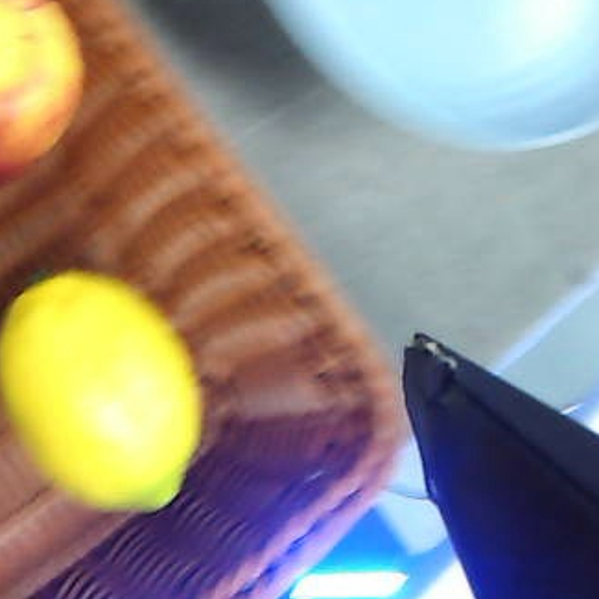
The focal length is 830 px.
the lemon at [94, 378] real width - 59 mm
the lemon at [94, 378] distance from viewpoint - 252 mm
